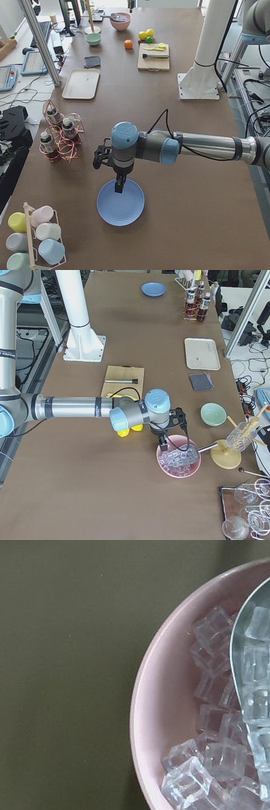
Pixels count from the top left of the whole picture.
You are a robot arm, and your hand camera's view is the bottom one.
### what depth is the pink ice bowl at (159, 708) at
I need it in centimeters.
About 26.1 cm

### How far away from the viewer does the spot at pixel (181, 700) sit? I need it in centimeters.
About 29.1 cm

### What's the depth to the spot at pixel (41, 649)? I need it in centimeters.
About 34.7 cm

